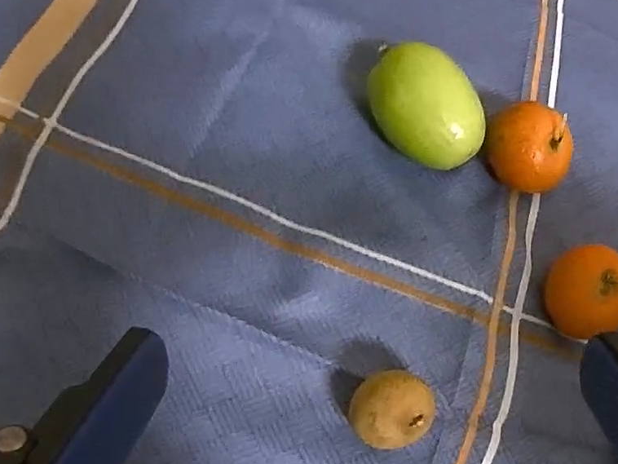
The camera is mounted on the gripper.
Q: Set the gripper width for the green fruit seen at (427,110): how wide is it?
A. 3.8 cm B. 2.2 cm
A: A
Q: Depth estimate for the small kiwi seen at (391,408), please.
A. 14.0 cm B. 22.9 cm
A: A
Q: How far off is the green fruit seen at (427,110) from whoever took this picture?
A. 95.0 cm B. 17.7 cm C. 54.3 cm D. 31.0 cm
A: B
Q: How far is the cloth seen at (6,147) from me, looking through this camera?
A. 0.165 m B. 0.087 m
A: A
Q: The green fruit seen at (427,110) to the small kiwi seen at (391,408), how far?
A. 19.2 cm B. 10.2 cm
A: B
